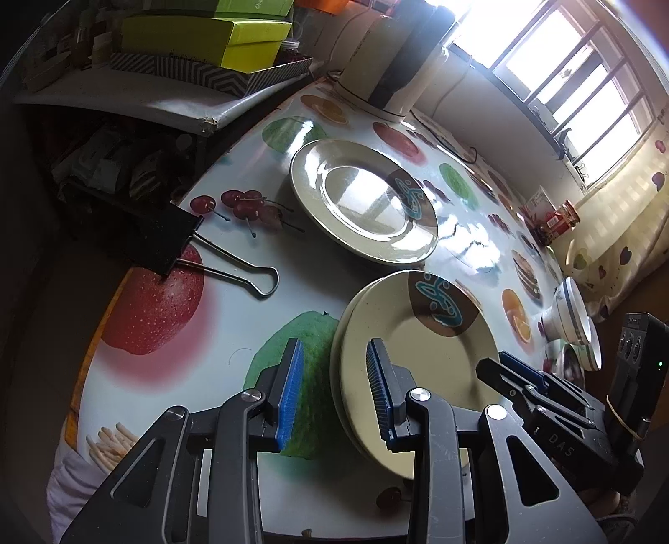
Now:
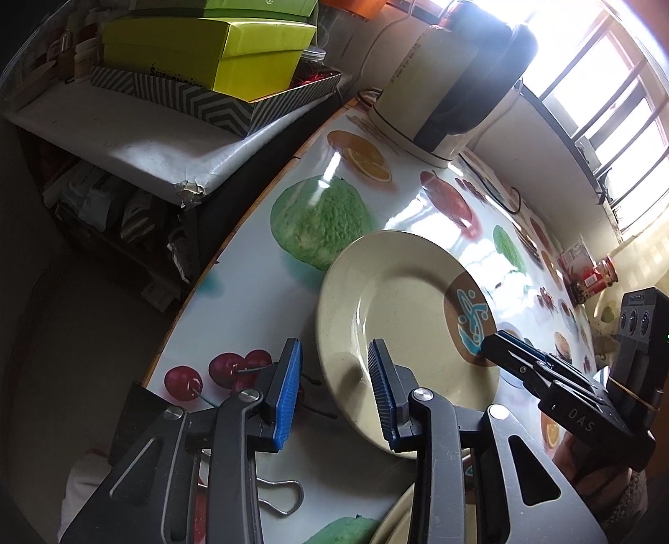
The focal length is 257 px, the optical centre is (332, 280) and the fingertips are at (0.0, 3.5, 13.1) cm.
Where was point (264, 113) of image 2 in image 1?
[256, 81]
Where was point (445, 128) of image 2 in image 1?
[391, 88]
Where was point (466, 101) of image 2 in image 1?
[406, 66]
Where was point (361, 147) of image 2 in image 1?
[326, 105]
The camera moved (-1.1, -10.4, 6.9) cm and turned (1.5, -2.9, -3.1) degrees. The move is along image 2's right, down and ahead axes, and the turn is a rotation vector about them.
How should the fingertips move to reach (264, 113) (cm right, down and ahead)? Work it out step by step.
Match in image 1: (256, 81)
Lens distortion: too large to triangulate
Depth by eye ≈ 18.9 cm
Right of the camera ≈ -6.2 cm
Down from the camera ≈ -15.0 cm
From the fingertips = (right, down, depth) − fingertips = (-6.2, -15.0, 18.9) − (0.0, 3.5, 13.1) = (-6.2, -18.5, 5.8) cm
If I closed now, would that point be between the fingertips? no
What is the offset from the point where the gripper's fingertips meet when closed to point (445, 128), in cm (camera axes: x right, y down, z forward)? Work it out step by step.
Match in image 1: (391, 88)
Lens distortion: too large to triangulate
Depth by eye ≈ 22.4 cm
Right of the camera ≈ 12.3 cm
Down from the camera ≈ -16.5 cm
From the fingertips = (right, down, depth) − fingertips = (12.3, -16.5, 22.4) − (0.0, 3.5, 13.1) = (12.3, -20.0, 9.3) cm
If I closed now, would that point be between the fingertips? no
